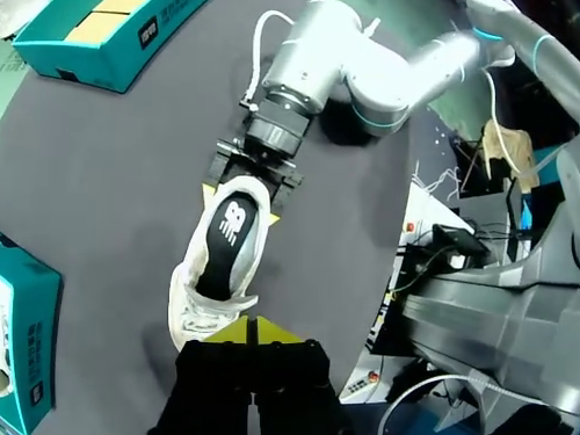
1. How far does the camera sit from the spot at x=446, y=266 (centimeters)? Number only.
84.0
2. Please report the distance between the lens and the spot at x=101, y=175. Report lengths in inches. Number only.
12.6
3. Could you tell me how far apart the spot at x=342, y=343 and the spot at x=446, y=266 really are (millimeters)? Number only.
668
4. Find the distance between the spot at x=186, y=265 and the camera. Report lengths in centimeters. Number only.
31.9
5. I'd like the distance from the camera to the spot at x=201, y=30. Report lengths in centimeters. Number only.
39.5
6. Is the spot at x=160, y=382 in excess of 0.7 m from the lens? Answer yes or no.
no
